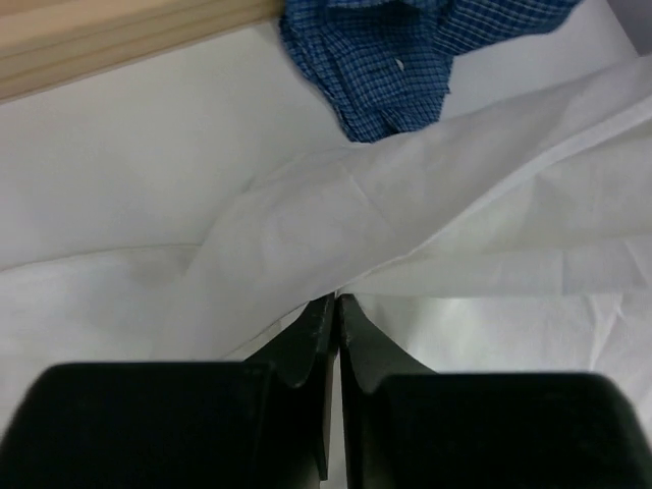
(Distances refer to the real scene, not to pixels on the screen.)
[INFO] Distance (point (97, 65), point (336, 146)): 0.185 m
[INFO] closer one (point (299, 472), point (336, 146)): Point (299, 472)
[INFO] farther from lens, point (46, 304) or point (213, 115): Point (213, 115)
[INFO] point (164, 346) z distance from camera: 0.255 m
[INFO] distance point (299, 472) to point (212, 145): 0.277 m
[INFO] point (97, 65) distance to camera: 0.273 m
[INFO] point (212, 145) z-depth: 0.302 m
